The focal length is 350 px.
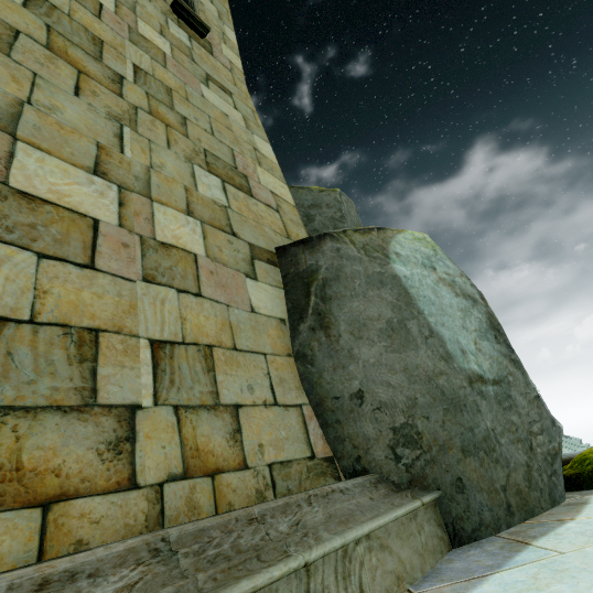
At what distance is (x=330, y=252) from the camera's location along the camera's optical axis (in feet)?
9.70

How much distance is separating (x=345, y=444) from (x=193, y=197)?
2.00 meters

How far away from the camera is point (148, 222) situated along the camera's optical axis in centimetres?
207

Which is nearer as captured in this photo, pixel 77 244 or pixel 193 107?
pixel 77 244

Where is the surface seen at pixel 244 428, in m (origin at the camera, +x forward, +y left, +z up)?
(1.81, 0.27, -0.68)

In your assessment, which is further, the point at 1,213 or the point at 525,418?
the point at 525,418

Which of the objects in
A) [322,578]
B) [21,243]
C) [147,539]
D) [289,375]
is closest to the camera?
[147,539]

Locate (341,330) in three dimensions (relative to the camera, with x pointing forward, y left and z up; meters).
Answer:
(2.62, -0.33, -0.25)

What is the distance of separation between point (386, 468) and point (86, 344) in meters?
1.91

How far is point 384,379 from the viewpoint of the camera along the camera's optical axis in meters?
2.54

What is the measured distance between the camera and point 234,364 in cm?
199

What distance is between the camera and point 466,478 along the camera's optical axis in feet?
7.91

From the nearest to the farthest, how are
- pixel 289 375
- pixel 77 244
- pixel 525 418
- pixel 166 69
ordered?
1. pixel 77 244
2. pixel 289 375
3. pixel 525 418
4. pixel 166 69

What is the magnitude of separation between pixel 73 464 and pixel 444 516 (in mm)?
2188

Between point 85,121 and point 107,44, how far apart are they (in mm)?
1153

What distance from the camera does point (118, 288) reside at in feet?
5.51

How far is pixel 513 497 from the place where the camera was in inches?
99.5

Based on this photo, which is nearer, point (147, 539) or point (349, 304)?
point (147, 539)

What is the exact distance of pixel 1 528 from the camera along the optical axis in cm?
98

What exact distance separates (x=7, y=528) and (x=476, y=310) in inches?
129

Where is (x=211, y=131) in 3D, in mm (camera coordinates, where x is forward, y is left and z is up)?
(3349, 814, 1561)

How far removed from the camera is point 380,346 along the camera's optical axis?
8.69 feet

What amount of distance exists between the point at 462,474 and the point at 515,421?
0.79m
